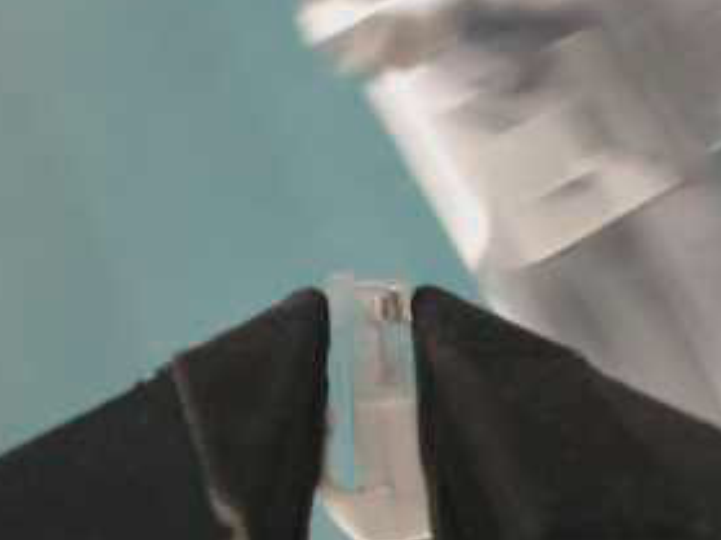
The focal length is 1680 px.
- Can you see whether pixel x=91, y=228 or pixel x=587, y=169 is farther from the camera?
- pixel x=91, y=228
- Need the camera-distance difference: pixel x=249, y=71 minus pixel x=29, y=489. No need to be exact. Don't use digits.
- fourteen centimetres
- When you look at this photo, can you tell me which of the two, pixel x=660, y=52 or pixel x=383, y=251, is positioned farther away from the camera that took it?
- pixel x=383, y=251
